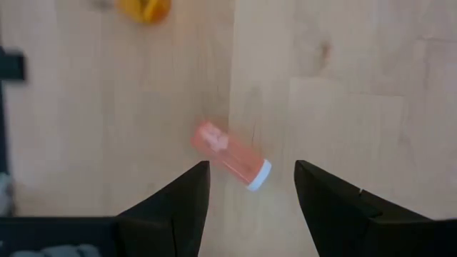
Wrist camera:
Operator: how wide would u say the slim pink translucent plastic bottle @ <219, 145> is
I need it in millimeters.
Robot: It's about 22 millimeters across.
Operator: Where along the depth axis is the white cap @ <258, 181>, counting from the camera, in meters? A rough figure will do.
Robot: 0.17 meters.
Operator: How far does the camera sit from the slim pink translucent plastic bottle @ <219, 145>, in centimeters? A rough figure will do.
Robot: The camera is 18 centimeters from the slim pink translucent plastic bottle @ <219, 145>.
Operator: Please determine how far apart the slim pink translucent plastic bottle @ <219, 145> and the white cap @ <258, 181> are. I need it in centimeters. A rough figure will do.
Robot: ~4 centimeters
